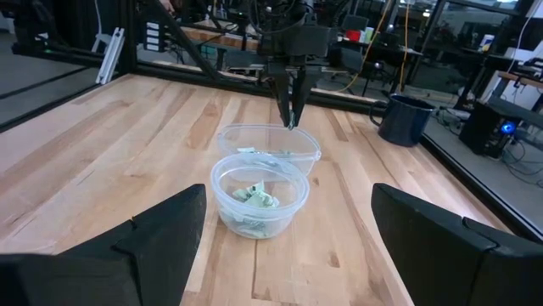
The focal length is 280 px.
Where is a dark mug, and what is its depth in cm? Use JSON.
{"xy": [408, 111], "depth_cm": 56.6}
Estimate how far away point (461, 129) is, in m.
3.223
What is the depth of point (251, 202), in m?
0.309
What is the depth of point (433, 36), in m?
3.712
